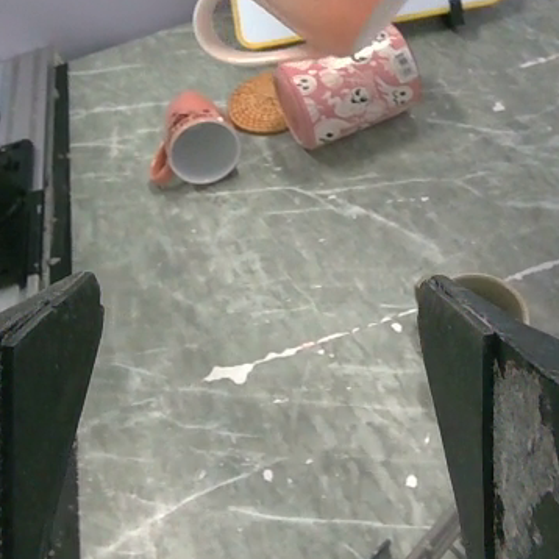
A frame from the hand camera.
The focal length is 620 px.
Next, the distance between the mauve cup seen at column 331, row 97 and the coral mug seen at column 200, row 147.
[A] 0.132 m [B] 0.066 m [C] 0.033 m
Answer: [A] 0.132 m
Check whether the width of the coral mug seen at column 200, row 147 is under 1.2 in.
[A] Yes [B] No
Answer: [B] No
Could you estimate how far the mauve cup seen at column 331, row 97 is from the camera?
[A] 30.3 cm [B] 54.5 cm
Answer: [B] 54.5 cm
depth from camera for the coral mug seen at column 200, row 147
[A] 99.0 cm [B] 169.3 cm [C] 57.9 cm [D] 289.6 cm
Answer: [C] 57.9 cm
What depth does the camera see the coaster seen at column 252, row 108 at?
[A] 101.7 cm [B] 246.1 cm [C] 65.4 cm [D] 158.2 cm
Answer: [C] 65.4 cm
